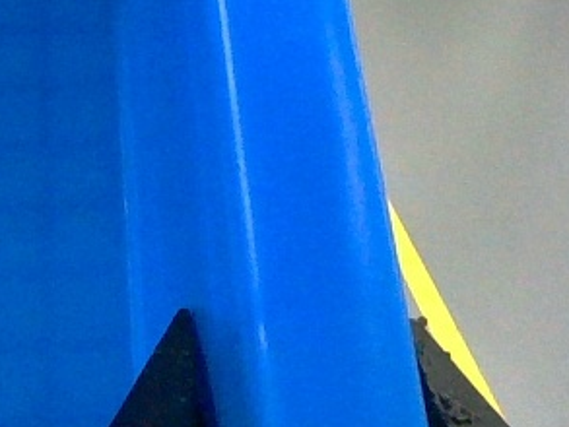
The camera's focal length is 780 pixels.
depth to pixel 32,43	23.7 cm
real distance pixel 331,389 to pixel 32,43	19.8 cm
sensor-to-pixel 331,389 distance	7.1 cm
